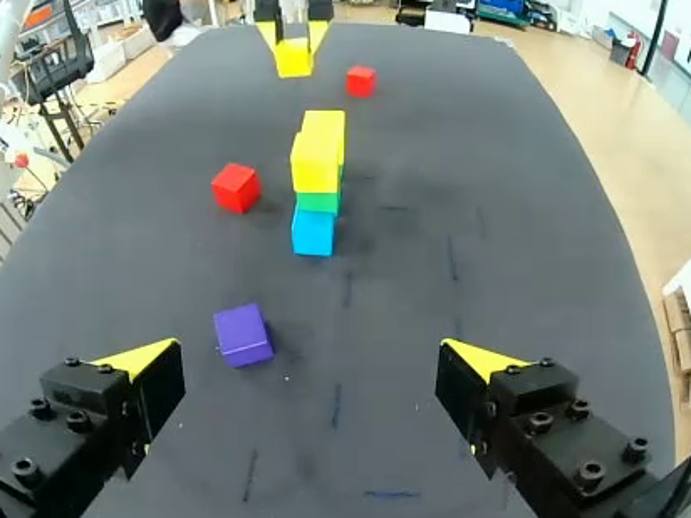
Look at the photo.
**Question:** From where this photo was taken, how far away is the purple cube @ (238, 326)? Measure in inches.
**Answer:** 8.4

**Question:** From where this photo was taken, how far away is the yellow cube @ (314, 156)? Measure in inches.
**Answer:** 8.9

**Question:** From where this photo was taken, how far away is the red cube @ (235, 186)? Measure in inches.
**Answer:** 11.8

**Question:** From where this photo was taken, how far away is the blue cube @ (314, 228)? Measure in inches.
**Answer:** 10.6

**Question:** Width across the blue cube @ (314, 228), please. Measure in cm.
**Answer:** 3.1

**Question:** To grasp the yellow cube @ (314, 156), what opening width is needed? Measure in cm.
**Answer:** 3.0

